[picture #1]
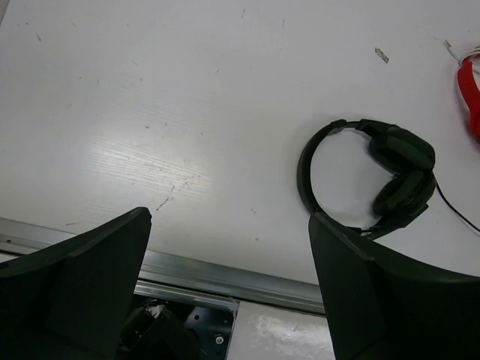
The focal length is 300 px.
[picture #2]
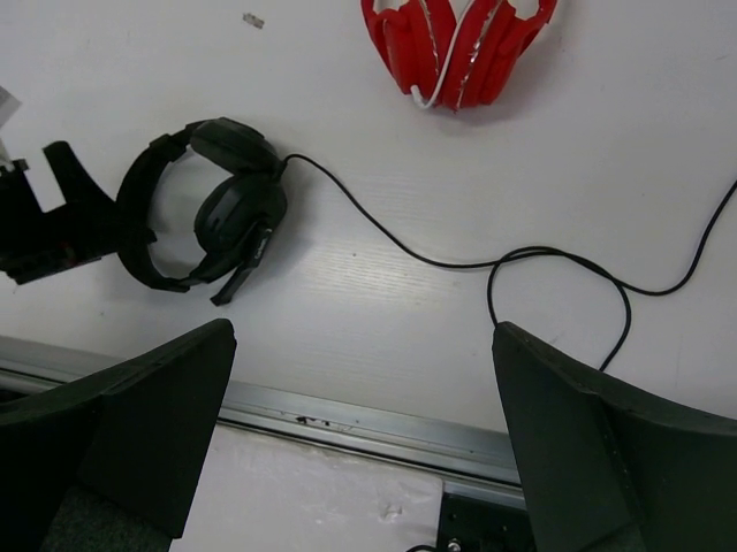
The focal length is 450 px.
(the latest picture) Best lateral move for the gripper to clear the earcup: right.
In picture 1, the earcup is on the right.
